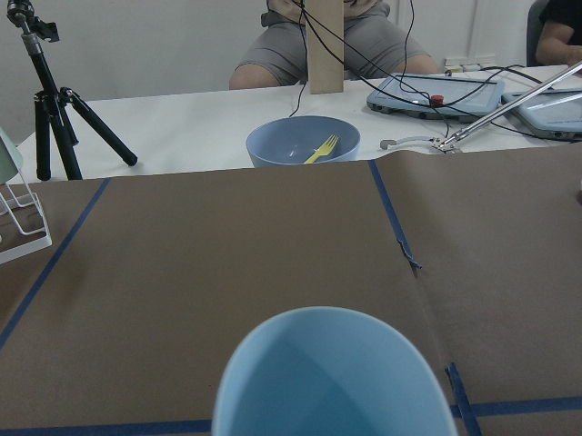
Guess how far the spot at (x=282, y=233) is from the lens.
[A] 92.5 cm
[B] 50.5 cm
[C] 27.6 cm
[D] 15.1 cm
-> B
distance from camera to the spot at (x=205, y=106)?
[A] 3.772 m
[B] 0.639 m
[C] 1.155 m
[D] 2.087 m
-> C
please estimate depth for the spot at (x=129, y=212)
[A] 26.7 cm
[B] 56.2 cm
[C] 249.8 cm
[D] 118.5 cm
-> B
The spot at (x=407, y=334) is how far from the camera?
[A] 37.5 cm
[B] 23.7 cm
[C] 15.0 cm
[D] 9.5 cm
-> A
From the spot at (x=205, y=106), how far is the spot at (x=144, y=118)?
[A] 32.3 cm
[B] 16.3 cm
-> B
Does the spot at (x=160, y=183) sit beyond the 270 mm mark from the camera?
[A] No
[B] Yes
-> B
